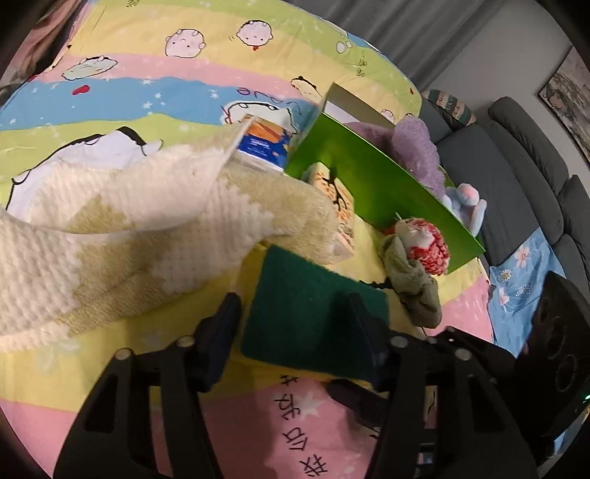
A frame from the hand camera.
more remote of the spot at (136, 351) and the spot at (160, 148): the spot at (160, 148)
more remote of the spot at (234, 389) and the spot at (365, 115): the spot at (365, 115)
more remote of the spot at (378, 107) and the spot at (201, 69): the spot at (378, 107)
